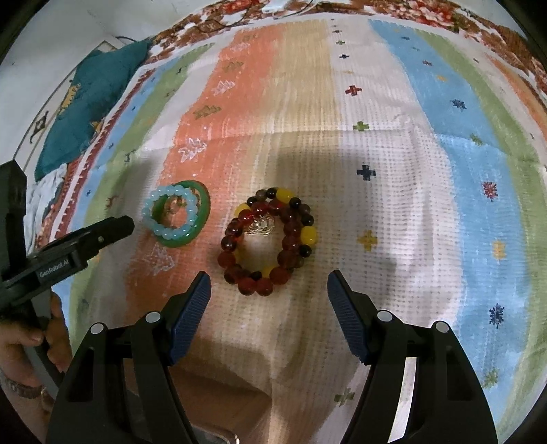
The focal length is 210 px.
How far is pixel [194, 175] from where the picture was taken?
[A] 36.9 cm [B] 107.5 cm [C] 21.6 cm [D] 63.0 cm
[C]
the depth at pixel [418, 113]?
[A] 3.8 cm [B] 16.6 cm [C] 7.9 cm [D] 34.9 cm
[B]
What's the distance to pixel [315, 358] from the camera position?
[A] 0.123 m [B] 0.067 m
[A]
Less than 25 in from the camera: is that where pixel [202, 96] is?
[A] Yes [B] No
[A]
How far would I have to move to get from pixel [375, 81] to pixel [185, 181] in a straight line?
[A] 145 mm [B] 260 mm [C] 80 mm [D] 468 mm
[B]
